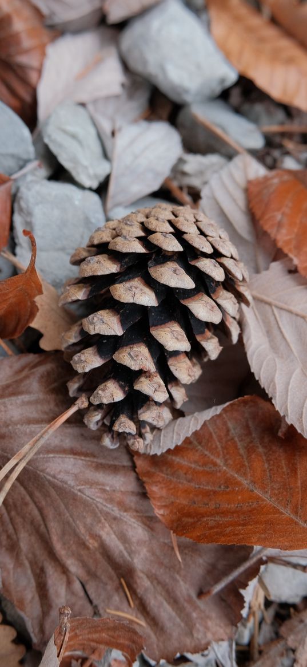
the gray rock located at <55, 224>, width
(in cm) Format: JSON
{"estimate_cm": 2.5}
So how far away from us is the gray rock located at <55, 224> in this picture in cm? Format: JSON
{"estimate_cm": 21.3}
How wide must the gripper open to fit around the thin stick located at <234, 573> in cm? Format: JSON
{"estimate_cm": 0.2}
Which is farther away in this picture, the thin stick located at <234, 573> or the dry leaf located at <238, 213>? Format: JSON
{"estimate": "dry leaf"}
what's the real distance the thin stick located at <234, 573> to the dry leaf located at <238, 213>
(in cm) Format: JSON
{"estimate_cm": 9.9}
